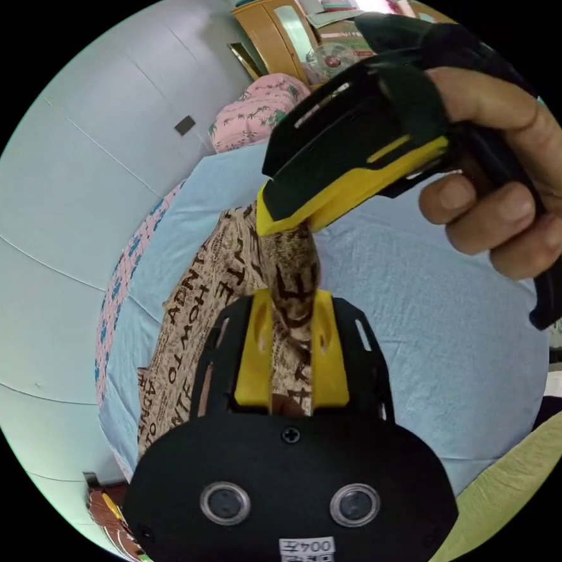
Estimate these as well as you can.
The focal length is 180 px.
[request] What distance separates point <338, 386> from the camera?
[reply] 6.2 cm
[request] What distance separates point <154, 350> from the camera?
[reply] 40.0 cm
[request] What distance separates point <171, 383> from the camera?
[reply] 31.2 cm
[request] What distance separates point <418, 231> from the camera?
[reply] 25.4 cm
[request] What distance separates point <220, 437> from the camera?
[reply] 4.2 cm
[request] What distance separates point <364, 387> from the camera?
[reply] 6.0 cm
